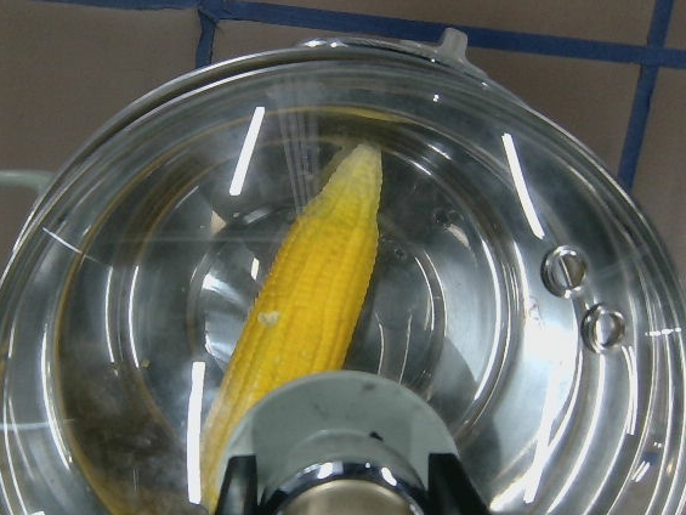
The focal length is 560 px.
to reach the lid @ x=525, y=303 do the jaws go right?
yes
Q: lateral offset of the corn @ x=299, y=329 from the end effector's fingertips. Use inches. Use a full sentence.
To be in line with the corn @ x=299, y=329, the fingertips should slide 0.5 in to the left.
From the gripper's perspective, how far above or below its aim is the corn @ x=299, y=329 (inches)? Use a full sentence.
In the gripper's frame, the corn @ x=299, y=329 sits relative to its pointing line, up or down, at 1.1 in up.
